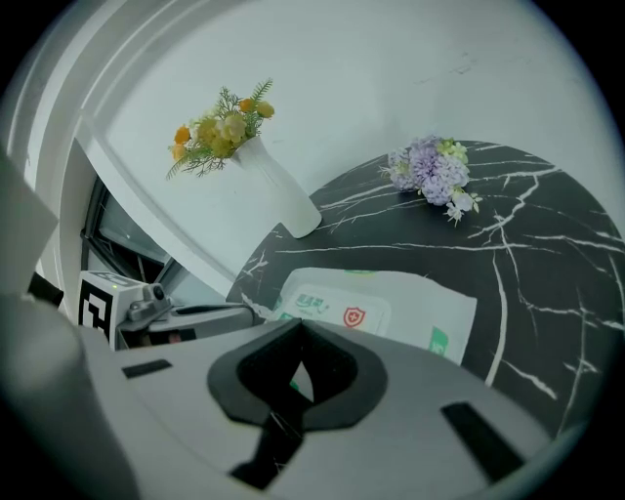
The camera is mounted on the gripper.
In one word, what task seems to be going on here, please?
Grasping
How long would a straight line from the pack at pixel (409, 312) to the spot at pixel (405, 222) be?
6.2 in.
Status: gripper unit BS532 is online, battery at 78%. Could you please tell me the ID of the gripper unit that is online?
BS532
Under 7 in from the camera, the pack at pixel (409, 312)? Write 1 for yes and 0 for no.
1
At what distance from the camera does the spot at pixel (227, 207) appear?
20.8 in.
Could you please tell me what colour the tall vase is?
The tall vase is white.
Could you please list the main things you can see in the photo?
Vase, flowers, wipes pack, table, gripper
